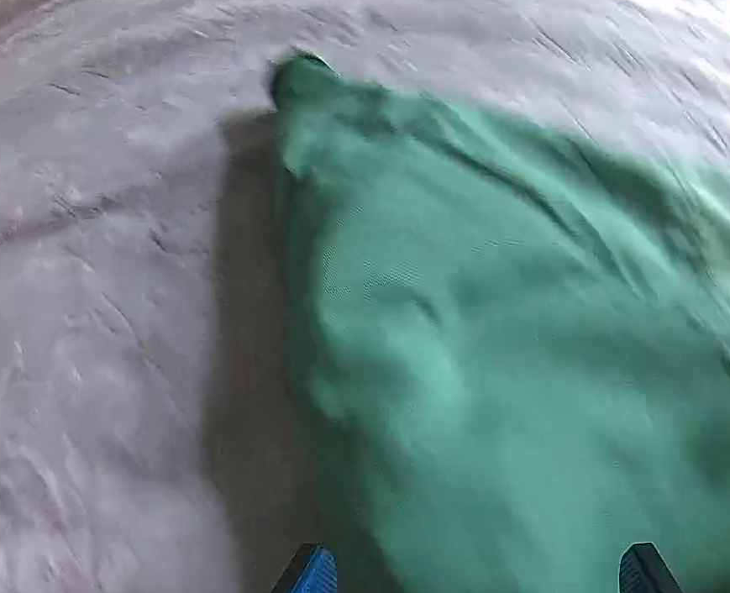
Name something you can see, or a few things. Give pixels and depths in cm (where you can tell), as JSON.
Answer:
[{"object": "green garment", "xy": [555, 380], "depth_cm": 16.9}, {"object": "lilac bedspread", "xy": [9, 346]}]

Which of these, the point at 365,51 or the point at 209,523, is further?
the point at 365,51

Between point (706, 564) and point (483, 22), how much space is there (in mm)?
360

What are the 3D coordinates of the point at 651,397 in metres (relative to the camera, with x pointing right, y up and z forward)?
(0.101, -0.033, 0.162)

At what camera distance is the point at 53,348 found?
0.797 feet

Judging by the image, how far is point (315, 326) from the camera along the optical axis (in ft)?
0.606

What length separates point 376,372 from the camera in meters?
0.172

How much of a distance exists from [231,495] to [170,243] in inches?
5.39

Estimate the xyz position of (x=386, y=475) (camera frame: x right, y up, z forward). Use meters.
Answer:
(0.006, -0.055, 0.155)

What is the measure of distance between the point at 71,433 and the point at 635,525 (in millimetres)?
248

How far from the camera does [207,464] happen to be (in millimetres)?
210

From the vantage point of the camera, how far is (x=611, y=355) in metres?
0.170

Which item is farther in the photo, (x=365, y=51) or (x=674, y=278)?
(x=365, y=51)

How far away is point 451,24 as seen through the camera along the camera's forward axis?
1.096 feet

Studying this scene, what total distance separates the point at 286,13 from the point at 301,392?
30.1cm

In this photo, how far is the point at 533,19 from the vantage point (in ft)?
1.123

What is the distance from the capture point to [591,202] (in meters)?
0.206
